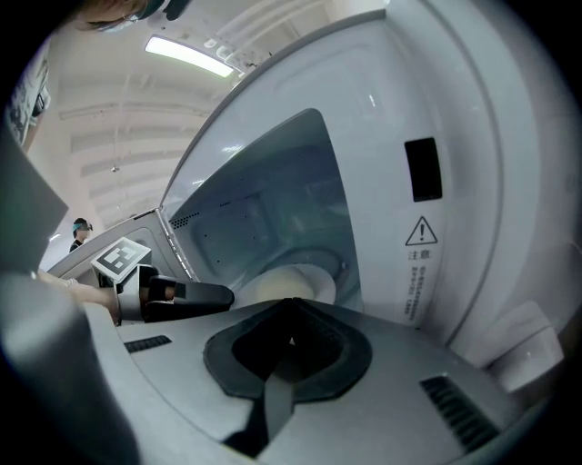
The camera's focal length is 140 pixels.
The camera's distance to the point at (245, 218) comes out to 35.2 centimetres.
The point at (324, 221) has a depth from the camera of 36.3 centimetres.
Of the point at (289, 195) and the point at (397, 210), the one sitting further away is the point at (289, 195).
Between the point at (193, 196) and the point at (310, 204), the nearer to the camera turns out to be the point at (193, 196).
